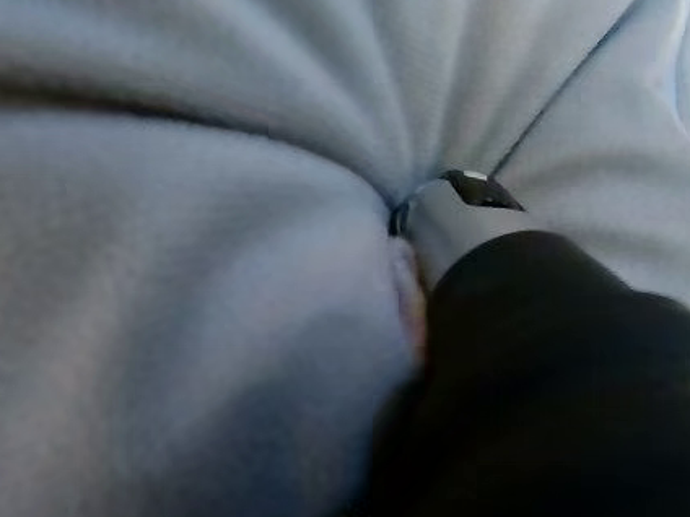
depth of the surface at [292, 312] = 0.062 m.
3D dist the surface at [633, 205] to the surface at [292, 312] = 0.066 m.
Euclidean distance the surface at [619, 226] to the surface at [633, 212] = 0.004 m.
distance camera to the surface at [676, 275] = 0.087 m.
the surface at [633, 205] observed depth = 0.088 m.
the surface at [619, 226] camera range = 0.088 m.
